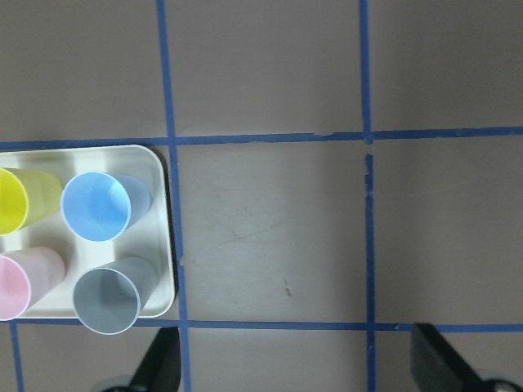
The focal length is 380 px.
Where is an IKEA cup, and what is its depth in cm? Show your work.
Position in the image: (29, 192)
Edge pixels: (31, 171), (31, 223)
Span in pixels = 223 - 171 = 52 px
Physical span: about 6.1 cm
Depth = focal length * physical span / span in pixels = 380 * 6.1 / 52 = 44.6 cm
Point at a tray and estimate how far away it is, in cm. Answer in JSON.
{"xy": [145, 240], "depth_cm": 48.7}
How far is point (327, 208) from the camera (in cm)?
46.6
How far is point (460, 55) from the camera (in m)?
0.434
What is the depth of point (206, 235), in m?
0.483
